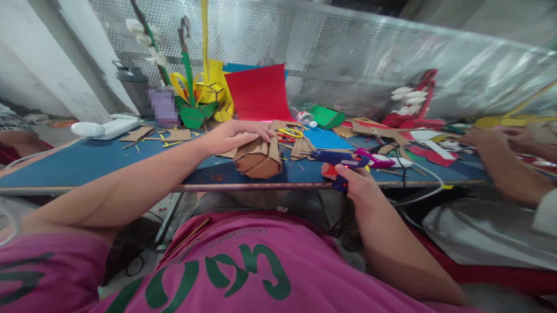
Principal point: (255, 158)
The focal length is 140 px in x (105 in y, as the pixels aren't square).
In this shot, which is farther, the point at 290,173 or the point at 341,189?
the point at 290,173

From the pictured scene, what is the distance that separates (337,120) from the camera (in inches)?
23.86

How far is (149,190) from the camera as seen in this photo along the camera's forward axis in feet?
0.733

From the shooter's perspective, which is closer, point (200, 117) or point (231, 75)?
point (200, 117)

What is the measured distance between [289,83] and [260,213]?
73.4 centimetres

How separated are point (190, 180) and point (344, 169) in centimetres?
30.9

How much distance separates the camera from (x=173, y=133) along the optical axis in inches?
18.17

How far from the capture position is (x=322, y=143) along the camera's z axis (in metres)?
0.500

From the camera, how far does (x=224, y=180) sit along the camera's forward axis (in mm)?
308

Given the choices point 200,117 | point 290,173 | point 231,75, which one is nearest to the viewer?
point 290,173

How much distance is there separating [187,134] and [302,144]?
38.4cm

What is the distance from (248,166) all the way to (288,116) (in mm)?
506

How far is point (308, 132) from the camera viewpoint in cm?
57.4

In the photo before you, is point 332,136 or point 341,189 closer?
point 341,189

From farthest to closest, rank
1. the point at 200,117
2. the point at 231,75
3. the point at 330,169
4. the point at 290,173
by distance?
1. the point at 231,75
2. the point at 200,117
3. the point at 290,173
4. the point at 330,169

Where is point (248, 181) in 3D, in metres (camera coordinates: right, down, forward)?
(-0.017, 0.069, 0.315)

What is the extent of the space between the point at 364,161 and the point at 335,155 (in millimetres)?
54

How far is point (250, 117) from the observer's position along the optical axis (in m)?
0.660

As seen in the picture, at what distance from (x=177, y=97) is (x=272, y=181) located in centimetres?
52.4

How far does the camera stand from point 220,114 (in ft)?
1.848

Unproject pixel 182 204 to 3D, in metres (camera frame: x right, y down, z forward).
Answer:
(-0.582, 0.483, 1.092)

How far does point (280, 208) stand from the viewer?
442 mm

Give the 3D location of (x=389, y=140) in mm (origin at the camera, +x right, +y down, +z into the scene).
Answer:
(555, -101, 581)
